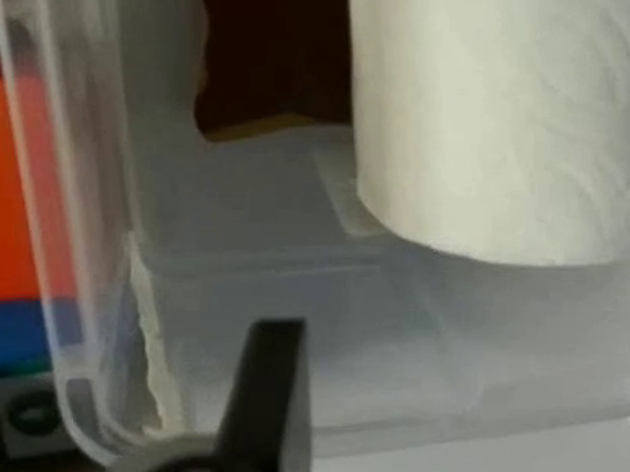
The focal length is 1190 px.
Of the two, the point at 331,12 and the point at 161,458, which one is farther back?
Answer: Given the point at 331,12 and the point at 161,458, the farther one from the lens is the point at 331,12.
Need depth of the point at 235,155 from the camera. Answer in mm. A rough figure will do.
Answer: The point at 235,155 lies at roughly 286 mm from the camera.
Find the real distance, not the image one, between the point at 161,458 and the point at 235,155. Answer in mm. A rough figure will do.
Answer: The distance separating the point at 161,458 and the point at 235,155 is roughly 166 mm.
what depth is the point at 622,422 at
Answer in mm. A rough figure will do.
Answer: The point at 622,422 appears at a camera distance of 361 mm.
